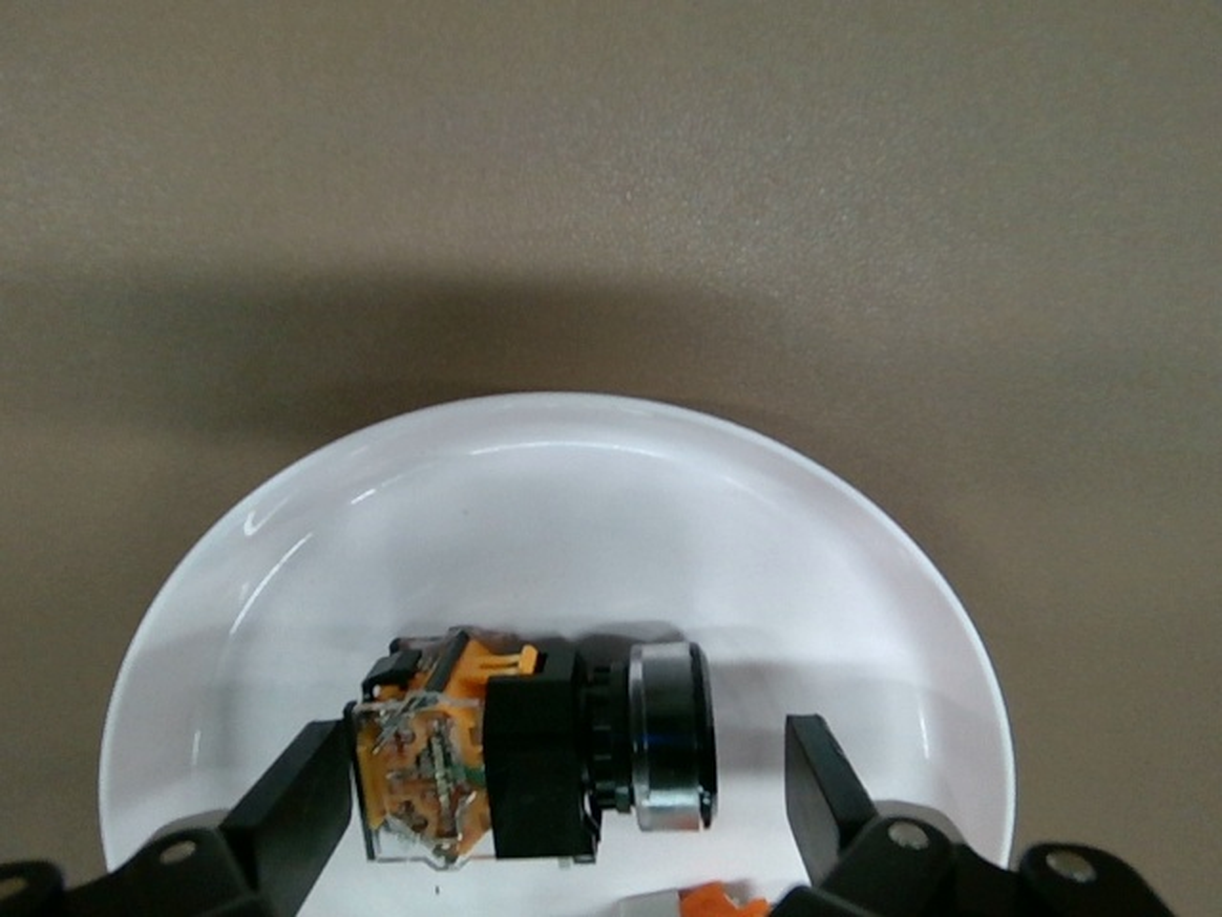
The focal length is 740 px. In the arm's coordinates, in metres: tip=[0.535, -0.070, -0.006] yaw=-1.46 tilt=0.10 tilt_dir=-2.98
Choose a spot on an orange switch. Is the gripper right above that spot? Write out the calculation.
Orange switch: at (514, 746)
Where the gripper would land: (566, 730)
Offset right in the image ≈ -0.008 m
Offset up in the image ≈ 0.015 m (measured in the arm's xy plane; from this camera angle, the point appears below the landing spot)
Image right, in the arm's axes = (cos(yaw), sin(yaw)) = (cos(-1.46), sin(-1.46)) = (0.111, -0.994)
Image up, in the arm's axes = (-sin(yaw), cos(yaw)) = (0.994, 0.111)
Move = offset right × image right + offset up × image up = -0.008 × (0.111, -0.994) + 0.015 × (0.994, 0.111) = (0.014, 0.010) m
New position = tip + move = (0.535, -0.070) + (0.014, 0.010) = (0.549, -0.060) m
Length of the move = √(0.014² + 0.010²) = 0.017 m
Lined up (within 0.02 m)? 0.017 < 0.02, so yes
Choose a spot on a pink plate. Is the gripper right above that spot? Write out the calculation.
Pink plate: at (552, 497)
Where the gripper would land: (566, 730)
Offset right in the image ≈ -0.002 m
Offset up in the image ≈ 0.055 m
Image right, in the arm's axes = (cos(yaw), sin(yaw)) = (cos(-1.46), sin(-1.46)) = (0.111, -0.994)
Image up, in the arm's axes = (-sin(yaw), cos(yaw)) = (0.994, 0.111)
Move = offset right × image right + offset up × image up = -0.002 × (0.111, -0.994) + 0.055 × (0.994, 0.111) = (0.054, 0.008) m
New position = tip + move = (0.535, -0.070) + (0.054, 0.008) = (0.589, -0.062) m
Length of the move = √(0.054² + 0.008²) = 0.055 m
Lined up (within 0.02 m)? 0.055 ≥ 0.02, so no
